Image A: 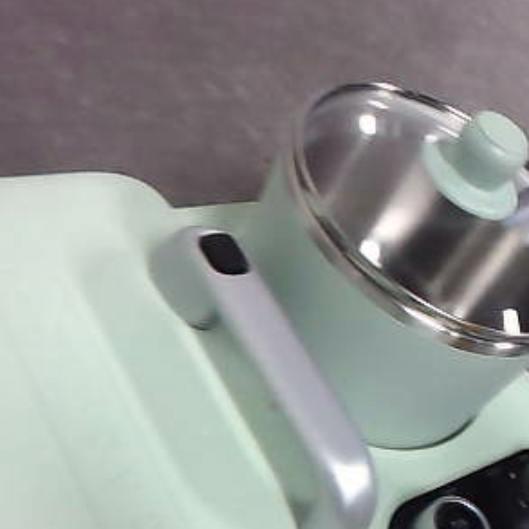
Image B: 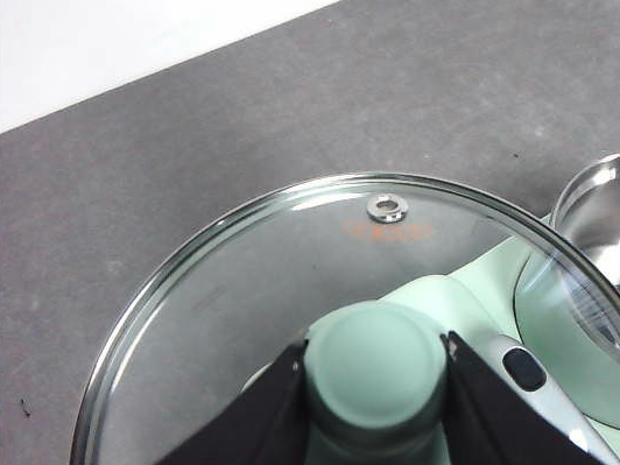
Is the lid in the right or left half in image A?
right
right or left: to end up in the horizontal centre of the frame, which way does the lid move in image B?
right
